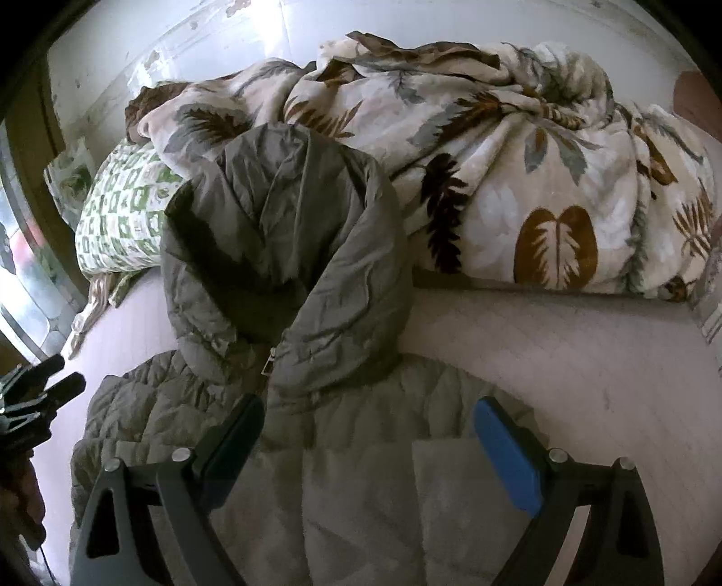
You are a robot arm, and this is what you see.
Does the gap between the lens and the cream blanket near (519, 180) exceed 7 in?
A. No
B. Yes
B
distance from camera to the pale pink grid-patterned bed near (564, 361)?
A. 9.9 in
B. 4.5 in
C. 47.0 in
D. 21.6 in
A
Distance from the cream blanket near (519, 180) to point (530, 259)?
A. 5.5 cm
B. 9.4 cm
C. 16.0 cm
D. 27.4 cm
B
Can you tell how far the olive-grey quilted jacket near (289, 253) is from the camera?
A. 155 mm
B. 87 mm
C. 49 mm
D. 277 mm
D
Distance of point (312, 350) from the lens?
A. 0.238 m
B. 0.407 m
A
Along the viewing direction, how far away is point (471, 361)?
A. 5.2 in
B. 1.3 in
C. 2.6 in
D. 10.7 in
D
